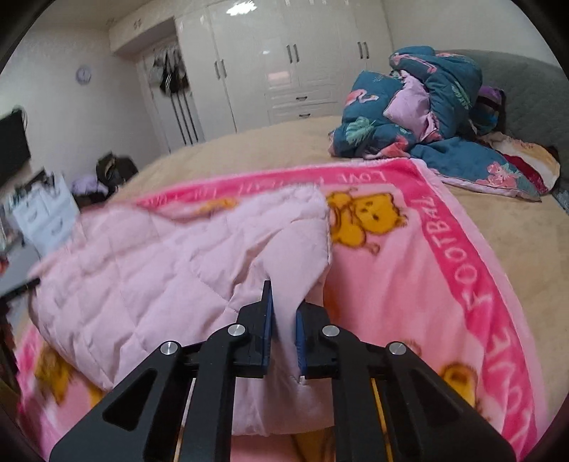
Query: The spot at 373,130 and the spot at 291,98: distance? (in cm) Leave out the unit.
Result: 190.0
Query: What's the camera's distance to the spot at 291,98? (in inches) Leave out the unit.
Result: 81.7
